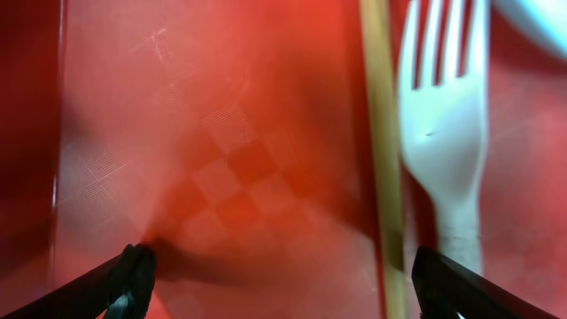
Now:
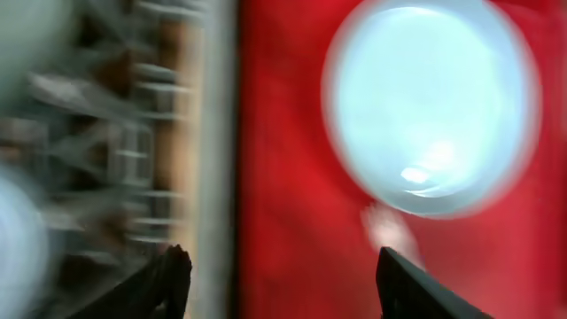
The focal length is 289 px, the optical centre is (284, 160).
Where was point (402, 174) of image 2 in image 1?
out of view
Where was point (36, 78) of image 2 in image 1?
out of view
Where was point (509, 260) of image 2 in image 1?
out of view
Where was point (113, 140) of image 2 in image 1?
out of view
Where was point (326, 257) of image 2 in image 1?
[266, 139]
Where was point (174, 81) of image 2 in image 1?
out of view
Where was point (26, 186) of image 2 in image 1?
out of view
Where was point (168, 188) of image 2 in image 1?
out of view
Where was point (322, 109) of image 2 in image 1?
out of view
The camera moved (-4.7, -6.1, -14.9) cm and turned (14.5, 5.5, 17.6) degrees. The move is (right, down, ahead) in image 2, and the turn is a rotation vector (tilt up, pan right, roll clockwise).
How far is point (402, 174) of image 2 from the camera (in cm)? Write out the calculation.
Match in image 1: out of view, so can't triangulate
Depth by eye ~ 24.6 cm
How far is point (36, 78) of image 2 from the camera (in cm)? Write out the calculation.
Match in image 1: out of view, so can't triangulate
Depth by eye ~ 17.8 cm
